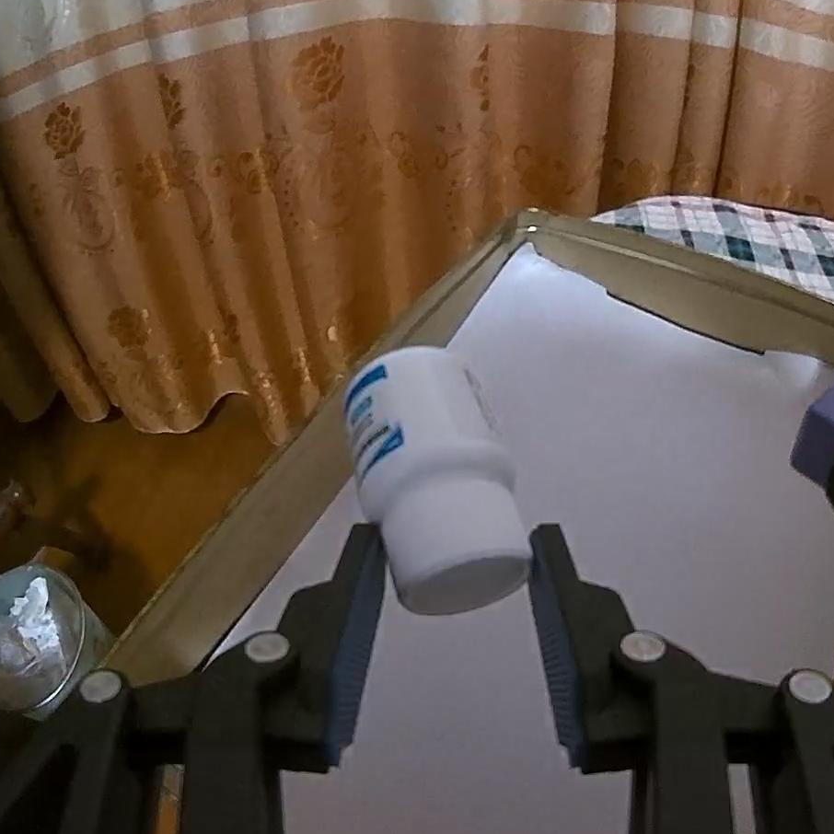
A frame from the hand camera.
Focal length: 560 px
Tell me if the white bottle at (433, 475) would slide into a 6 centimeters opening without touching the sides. yes
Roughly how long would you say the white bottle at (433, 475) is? 6.1 centimeters
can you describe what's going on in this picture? a black two-fingered gripper is at a small white bottle, above a pale surface with a raised tan border. behind it hangs a shiny orange-brown curtain with a floral pattern, and some checked fabric shows at the right. at the lower left there's a clear container with something whitish and crumpled inside.
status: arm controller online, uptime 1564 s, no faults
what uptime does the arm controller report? the arm controller reports an uptime of 1564 s.
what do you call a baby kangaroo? a joey
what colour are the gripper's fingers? the gripper's fingers are black.
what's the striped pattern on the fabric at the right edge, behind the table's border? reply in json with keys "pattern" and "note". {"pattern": "checked", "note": "the fabric isn't just striped, it has a plaid-like check"}
